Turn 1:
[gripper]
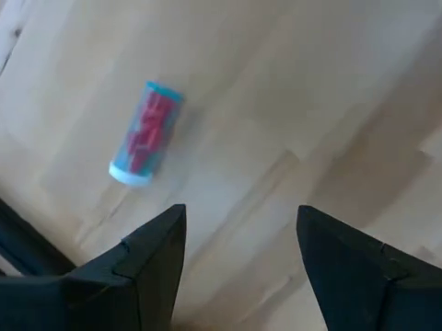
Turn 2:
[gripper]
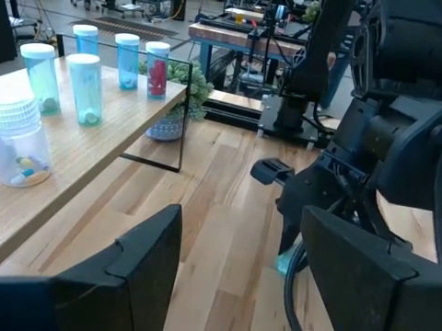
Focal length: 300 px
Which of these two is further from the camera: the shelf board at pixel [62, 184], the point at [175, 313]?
point at [175, 313]

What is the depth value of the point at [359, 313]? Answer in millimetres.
73

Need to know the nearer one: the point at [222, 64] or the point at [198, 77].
point at [198, 77]

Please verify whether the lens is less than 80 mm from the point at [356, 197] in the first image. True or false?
False.

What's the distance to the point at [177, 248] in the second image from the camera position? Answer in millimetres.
95

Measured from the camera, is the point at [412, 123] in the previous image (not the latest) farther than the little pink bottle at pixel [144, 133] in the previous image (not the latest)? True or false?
False.

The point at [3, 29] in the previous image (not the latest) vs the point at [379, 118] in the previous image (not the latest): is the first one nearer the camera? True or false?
False.

